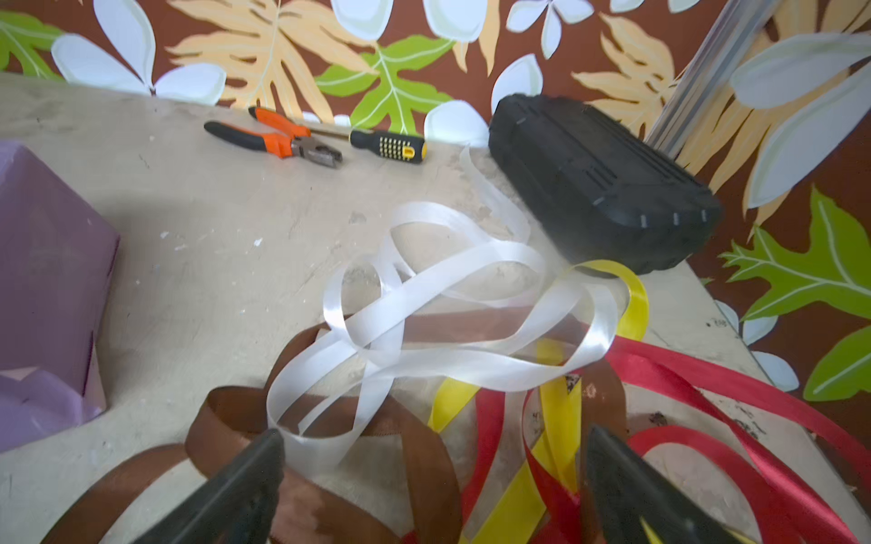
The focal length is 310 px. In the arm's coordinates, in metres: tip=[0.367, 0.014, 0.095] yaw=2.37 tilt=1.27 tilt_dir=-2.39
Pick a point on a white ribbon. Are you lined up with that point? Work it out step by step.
White ribbon: pixel (479, 363)
Spot straight below the gripper: (419, 489)
Gap right in the image ~ 0.038 m
Gap up in the image ~ 0.069 m
Image right, in the arm's axes = (cos(yaw), sin(yaw)) = (cos(2.37), sin(2.37)) = (-0.717, 0.697)
Image up, in the arm's axes = (-sin(yaw), cos(yaw)) = (-0.697, -0.717)
Move = gap right * image right + gap up * image up = 0.038 * (-0.717, 0.697) + 0.069 * (-0.697, -0.717) = (-0.075, -0.023) m
Goal = tip + move = (0.367, 0.014) + (-0.075, -0.023) = (0.292, -0.009) m
Length of the move = sqrt((-0.075)**2 + (-0.023)**2) = 0.078 m
Lined up (within 0.02 m)? 0.078 >= 0.02, so no
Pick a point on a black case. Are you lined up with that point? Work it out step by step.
Black case: pixel (618, 205)
Spot straight below the gripper: (419, 489)
Gap right in the image ~ 0.148 m
Gap up in the image ~ 0.175 m
Image right, in the arm's axes = (cos(yaw), sin(yaw)) = (cos(2.37), sin(2.37)) = (-0.717, 0.697)
Image up, in the arm's axes = (-sin(yaw), cos(yaw)) = (-0.697, -0.717)
Move = gap right * image right + gap up * image up = 0.148 * (-0.717, 0.697) + 0.175 * (-0.697, -0.717) = (-0.228, -0.022) m
Goal = tip + move = (0.367, 0.014) + (-0.228, -0.022) = (0.139, -0.008) m
Length of the move = sqrt((-0.228)**2 + (-0.022)**2) = 0.229 m
Lined up (within 0.02 m)? 0.229 >= 0.02, so no
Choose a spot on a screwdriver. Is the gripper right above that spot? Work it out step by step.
Screwdriver: pixel (394, 146)
Spot straight below the gripper: (419, 489)
Gap right in the image ~ -0.040 m
Gap up in the image ~ 0.314 m
Image right, in the arm's axes = (cos(yaw), sin(yaw)) = (cos(2.37), sin(2.37)) = (-0.717, 0.697)
Image up, in the arm's axes = (-sin(yaw), cos(yaw)) = (-0.697, -0.717)
Move = gap right * image right + gap up * image up = -0.040 * (-0.717, 0.697) + 0.314 * (-0.697, -0.717) = (-0.190, -0.253) m
Goal = tip + move = (0.367, 0.014) + (-0.190, -0.253) = (0.177, -0.239) m
Length of the move = sqrt((-0.190)**2 + (-0.253)**2) = 0.316 m
Lined up (within 0.02 m)? 0.316 >= 0.02, so no
